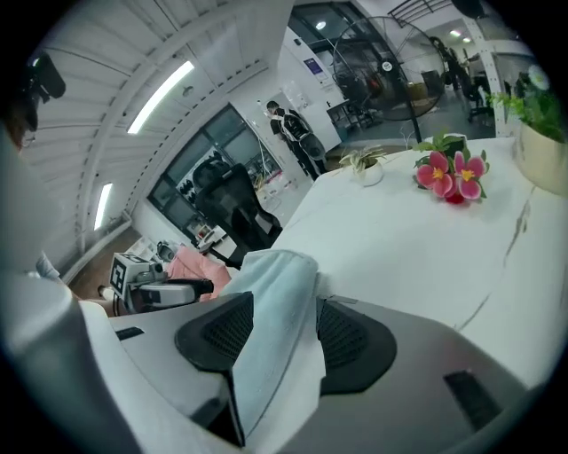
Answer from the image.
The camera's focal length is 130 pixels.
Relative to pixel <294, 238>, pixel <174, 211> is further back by 3.047 m.
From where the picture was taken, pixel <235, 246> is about 2.636 m away.
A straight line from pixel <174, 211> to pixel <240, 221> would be 3.890 m long.
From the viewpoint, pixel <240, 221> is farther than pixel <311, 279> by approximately 0.743 m.
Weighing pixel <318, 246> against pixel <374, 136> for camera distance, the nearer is pixel <318, 246>.
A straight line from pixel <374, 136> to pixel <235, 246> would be 3.203 m long.
